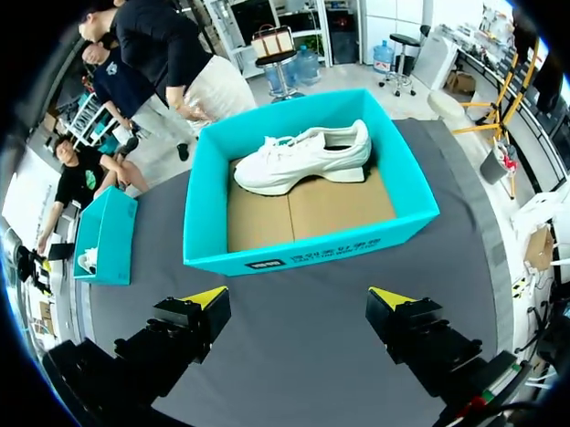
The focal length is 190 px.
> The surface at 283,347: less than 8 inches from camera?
no
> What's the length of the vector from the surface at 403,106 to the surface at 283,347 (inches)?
83.8 inches
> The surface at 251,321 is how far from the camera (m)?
0.327 meters
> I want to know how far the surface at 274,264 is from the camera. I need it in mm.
297 millimeters
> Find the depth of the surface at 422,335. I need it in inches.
1.9 inches
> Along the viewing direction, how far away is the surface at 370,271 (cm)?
31.6 centimeters
